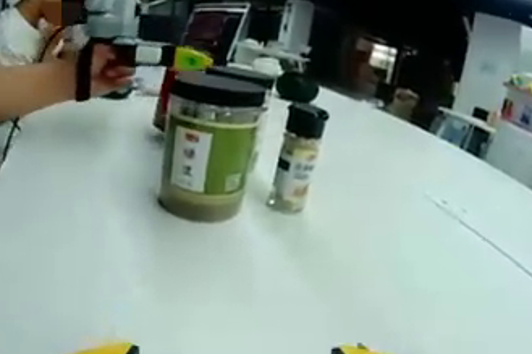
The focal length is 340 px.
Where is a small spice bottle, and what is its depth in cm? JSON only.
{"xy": [308, 122], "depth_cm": 31.2}
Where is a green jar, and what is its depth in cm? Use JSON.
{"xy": [214, 110], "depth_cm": 26.5}
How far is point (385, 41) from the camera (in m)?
4.716
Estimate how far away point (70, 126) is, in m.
0.489
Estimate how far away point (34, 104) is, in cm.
39.1
